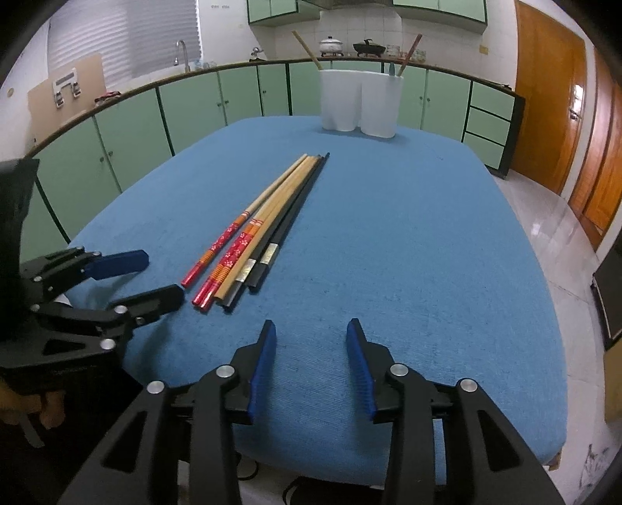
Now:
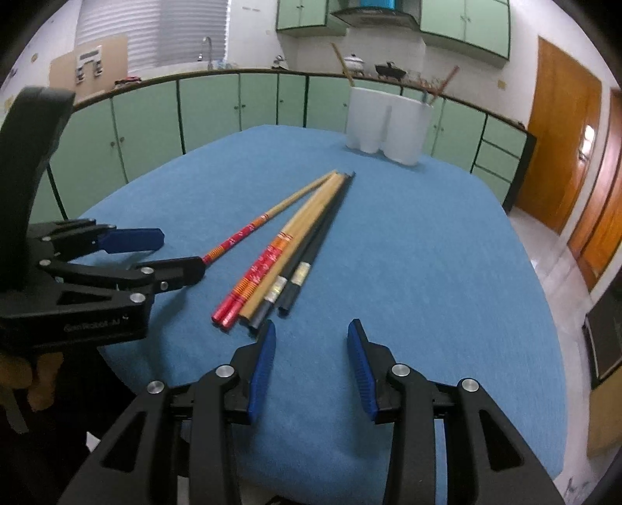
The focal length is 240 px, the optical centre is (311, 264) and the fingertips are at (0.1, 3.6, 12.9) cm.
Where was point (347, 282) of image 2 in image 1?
[326, 262]
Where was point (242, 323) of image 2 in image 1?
[218, 303]
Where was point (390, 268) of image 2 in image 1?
[371, 245]
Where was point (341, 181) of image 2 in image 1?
[314, 163]
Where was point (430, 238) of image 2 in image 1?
[412, 212]
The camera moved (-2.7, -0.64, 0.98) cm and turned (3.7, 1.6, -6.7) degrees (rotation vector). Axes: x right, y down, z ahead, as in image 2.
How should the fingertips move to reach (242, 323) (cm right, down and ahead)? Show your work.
Same point in image 1: (218, 303)
Lens distortion: too large to triangulate
Estimated depth ≈ 13.1 cm
Right of the camera ≈ -3.9 cm
Down from the camera ≈ 3.4 cm
Offset = (right, down, depth) - fingertips = (-3.9, 3.4, 13.1) - (0.1, 3.6, 12.9) = (-4.0, -0.2, 0.2) cm
Between the fingers? maybe
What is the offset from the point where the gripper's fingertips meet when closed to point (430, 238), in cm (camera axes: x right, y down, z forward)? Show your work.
Same point in image 1: (412, 212)
Lens distortion: too large to triangulate
Estimated depth ≈ 20.8 cm
Right of the camera ≈ 11.4 cm
Down from the camera ≈ -2.5 cm
Offset = (right, down, depth) - fingertips = (11.4, -2.5, 20.8) - (0.1, 3.6, 12.9) = (11.3, -6.1, 7.9) cm
Between the fingers? no
